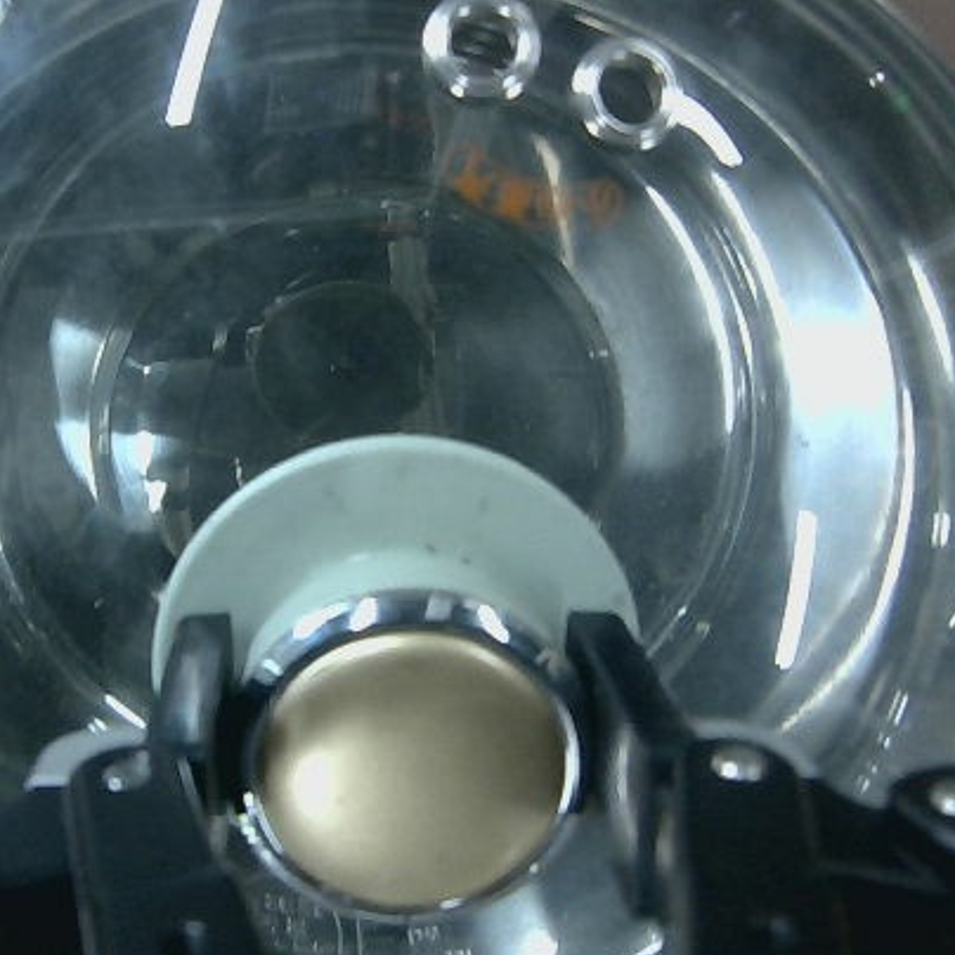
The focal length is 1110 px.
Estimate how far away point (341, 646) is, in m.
0.13
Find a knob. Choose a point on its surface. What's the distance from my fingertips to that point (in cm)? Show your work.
Where the fingertips would meet: pixel (401, 680), depth ≈ 15.9 cm
Knob: pixel (414, 759), depth ≈ 13.4 cm
Forward = object depth − fingertip depth = 13.4 − 15.9 = -2.5 cm
Right of the fingertips ≈ 0.0 cm
Down from the fingertips ≈ 0.4 cm
Total distance = √(forward² + right² + down²) = √((-2.5)² + 0.0² + 0.4²) = 2.5 cm
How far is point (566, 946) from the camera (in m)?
0.21
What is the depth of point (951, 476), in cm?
19.1
